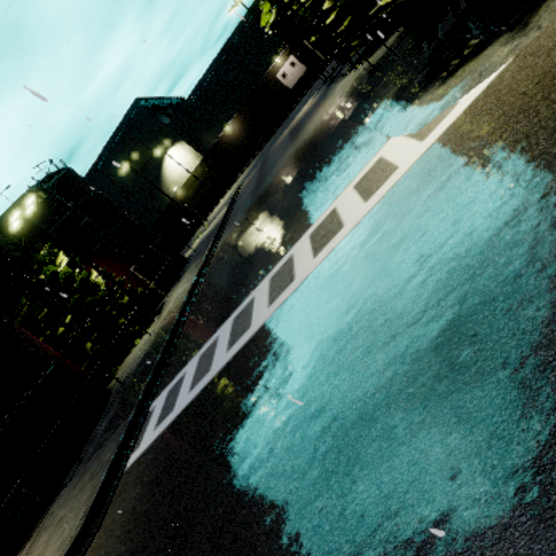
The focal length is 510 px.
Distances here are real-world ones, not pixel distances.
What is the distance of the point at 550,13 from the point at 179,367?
441 inches

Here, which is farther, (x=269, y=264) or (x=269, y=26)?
(x=269, y=26)

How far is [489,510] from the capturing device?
3232mm

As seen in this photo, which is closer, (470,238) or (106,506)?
(470,238)

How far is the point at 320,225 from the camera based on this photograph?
1184 centimetres

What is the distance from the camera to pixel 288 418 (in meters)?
6.33

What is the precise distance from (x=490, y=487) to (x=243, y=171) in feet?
211

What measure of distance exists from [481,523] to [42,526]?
14.8m

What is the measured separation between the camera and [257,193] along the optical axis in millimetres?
30339

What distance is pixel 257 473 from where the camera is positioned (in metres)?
5.97

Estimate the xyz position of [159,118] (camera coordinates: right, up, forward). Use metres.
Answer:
(-15.95, 21.10, 67.91)

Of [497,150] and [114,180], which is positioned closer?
[497,150]

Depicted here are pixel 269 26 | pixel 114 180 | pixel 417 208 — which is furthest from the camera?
pixel 114 180

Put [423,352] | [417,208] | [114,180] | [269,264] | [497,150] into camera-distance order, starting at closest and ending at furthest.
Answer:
[423,352]
[497,150]
[417,208]
[269,264]
[114,180]

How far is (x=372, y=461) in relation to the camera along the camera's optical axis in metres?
4.44

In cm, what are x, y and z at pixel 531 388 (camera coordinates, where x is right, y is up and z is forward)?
(166, -75, 367)

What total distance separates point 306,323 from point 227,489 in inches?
113

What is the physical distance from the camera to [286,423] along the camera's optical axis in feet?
20.6

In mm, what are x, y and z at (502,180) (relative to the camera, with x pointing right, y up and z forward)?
(2411, 1046, 6138)

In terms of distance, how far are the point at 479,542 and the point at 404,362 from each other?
2.14 metres

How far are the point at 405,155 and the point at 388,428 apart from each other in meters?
6.64

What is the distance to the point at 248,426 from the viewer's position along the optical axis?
720cm

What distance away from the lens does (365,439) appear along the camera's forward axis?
4.74m
